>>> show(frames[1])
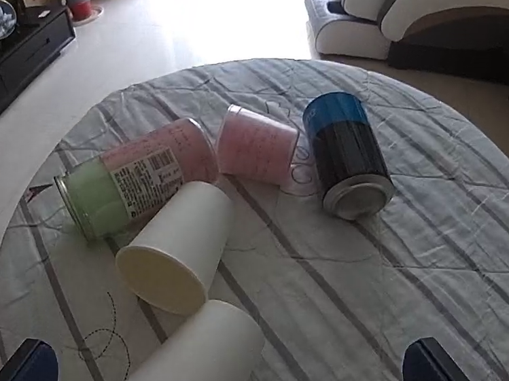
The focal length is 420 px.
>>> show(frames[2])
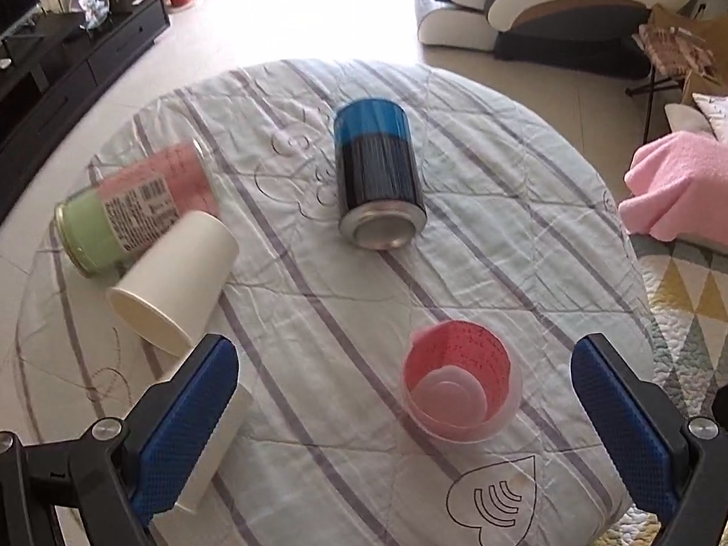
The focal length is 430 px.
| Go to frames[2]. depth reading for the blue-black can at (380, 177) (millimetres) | 302 |
